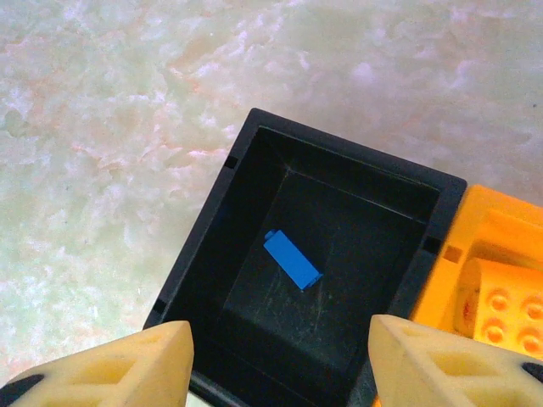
Would tapping the black plastic bin near [368, 214] from the right move it closer to the middle of the image?
=> yes
Sliding the camera sideways to centre the black plastic bin near [368, 214], which way should it move, left or right?
=> right
